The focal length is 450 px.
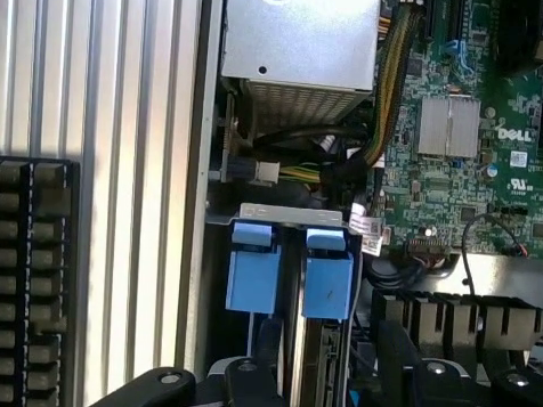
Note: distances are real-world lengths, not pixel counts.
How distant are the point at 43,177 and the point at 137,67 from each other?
0.11 metres

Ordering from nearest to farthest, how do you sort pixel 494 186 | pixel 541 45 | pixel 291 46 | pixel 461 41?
pixel 291 46 → pixel 541 45 → pixel 461 41 → pixel 494 186

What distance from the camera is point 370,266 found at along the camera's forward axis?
33.0cm

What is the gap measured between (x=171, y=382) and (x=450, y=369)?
6.4 centimetres

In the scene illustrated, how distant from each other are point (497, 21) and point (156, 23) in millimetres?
261

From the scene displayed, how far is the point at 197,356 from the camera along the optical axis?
0.19m

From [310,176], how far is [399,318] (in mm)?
99

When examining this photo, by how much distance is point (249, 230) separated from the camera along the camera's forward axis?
0.19 metres

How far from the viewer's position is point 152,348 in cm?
36.6

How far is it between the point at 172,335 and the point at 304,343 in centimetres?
18.9

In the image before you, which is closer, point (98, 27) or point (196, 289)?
point (196, 289)

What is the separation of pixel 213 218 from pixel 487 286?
253 millimetres

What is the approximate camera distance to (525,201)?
1.094ft

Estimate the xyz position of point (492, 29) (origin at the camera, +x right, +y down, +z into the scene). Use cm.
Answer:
(16.7, -13.2, 32.6)

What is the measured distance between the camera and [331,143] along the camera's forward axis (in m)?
0.34

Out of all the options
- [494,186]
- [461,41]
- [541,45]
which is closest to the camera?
[541,45]

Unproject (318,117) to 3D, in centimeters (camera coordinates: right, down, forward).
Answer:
(2.7, -4.9, 25.8)

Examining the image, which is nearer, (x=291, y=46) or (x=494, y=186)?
(x=291, y=46)

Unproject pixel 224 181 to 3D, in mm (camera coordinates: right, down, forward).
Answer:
(-22, -10, 210)

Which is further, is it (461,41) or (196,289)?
(461,41)

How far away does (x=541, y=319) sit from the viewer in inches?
10.30

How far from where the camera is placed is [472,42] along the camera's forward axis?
1.072ft

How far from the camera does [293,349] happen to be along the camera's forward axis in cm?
20.9
